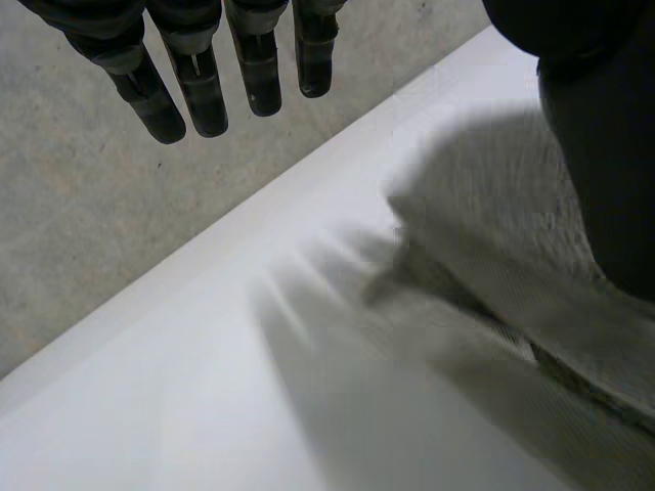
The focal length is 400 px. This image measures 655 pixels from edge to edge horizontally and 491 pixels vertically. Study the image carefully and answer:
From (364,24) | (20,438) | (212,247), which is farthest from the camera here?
(364,24)

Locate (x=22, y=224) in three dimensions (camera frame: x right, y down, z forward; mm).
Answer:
(-363, -29, 471)

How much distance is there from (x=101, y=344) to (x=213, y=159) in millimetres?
258

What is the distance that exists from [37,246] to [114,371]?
265 millimetres

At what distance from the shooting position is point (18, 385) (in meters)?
0.442

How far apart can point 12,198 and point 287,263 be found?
0.379m

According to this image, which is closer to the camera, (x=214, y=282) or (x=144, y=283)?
(x=214, y=282)

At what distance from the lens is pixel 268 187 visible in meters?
0.529

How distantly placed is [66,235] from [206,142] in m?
0.206

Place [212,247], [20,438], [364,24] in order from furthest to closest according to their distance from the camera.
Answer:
[364,24]
[212,247]
[20,438]

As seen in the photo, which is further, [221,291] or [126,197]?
[126,197]

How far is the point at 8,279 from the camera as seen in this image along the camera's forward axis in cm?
48.2

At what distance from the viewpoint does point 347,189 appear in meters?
0.355

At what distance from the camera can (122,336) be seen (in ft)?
1.233

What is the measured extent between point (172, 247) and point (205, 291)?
212 millimetres

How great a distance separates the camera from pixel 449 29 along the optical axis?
1.905ft

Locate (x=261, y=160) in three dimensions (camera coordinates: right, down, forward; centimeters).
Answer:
(-9.1, -12.0, 54.3)

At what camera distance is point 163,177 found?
508mm

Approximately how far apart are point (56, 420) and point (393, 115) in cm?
44.3

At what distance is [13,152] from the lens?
44.9 cm

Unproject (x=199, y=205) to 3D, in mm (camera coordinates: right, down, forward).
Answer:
(-171, -58, 532)

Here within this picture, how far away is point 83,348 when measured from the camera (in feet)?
1.370

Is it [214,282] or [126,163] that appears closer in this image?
[214,282]
